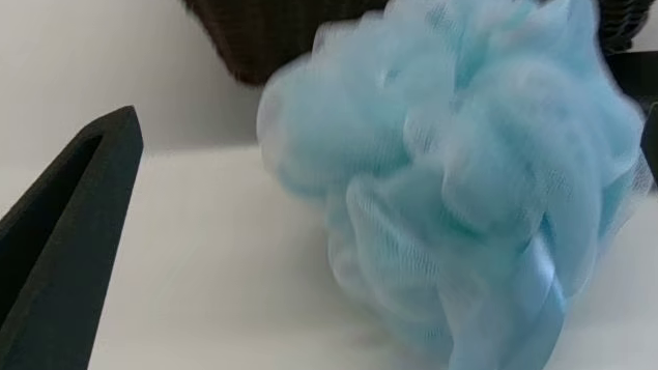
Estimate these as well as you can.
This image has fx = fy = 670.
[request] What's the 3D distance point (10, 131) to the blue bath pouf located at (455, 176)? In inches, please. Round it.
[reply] 11 in.
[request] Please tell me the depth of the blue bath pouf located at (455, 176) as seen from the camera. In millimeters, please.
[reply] 210 mm.
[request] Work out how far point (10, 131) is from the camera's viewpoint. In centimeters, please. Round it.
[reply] 39 cm.
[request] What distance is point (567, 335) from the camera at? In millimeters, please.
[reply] 264 mm.
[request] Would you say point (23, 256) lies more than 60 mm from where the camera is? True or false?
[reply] True.
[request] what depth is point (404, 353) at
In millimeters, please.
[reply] 266 mm.
